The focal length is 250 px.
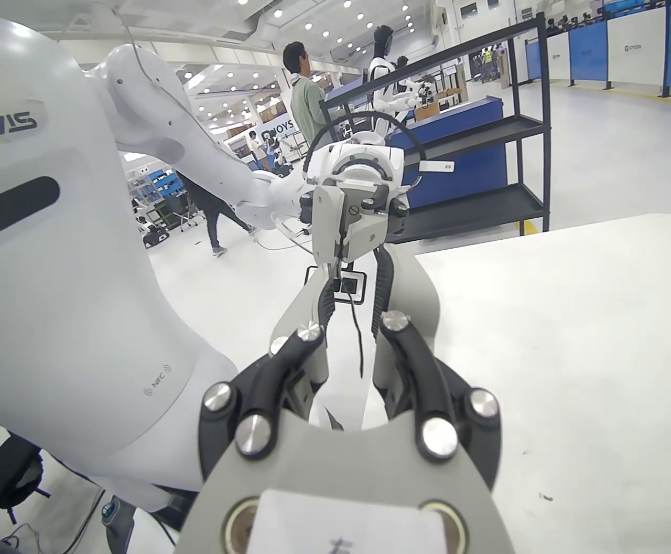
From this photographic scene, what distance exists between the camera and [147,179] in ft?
14.20

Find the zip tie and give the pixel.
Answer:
(357, 331)

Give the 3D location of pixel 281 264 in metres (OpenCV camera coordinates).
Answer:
(-0.575, -0.013, 2.520)

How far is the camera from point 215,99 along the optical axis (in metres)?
5.09

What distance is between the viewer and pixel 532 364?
1.056 feet

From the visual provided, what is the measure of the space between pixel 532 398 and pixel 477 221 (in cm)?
104.9

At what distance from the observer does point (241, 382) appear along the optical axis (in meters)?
0.08

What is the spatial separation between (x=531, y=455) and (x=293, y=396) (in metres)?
0.32

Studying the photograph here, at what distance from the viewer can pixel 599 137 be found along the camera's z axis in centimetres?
227.8

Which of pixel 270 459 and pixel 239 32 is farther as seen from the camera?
pixel 239 32

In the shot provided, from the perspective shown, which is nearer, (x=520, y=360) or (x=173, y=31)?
(x=520, y=360)

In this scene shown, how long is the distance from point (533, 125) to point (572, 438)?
1.12m

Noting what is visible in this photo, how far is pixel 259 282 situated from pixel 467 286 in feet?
6.93

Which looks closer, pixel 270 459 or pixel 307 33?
pixel 270 459

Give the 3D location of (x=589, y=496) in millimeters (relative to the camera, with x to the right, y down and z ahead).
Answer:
(234, 216, 200)

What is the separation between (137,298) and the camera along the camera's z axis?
287 millimetres

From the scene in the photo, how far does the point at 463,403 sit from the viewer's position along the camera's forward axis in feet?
0.22

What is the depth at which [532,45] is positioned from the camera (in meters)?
3.96
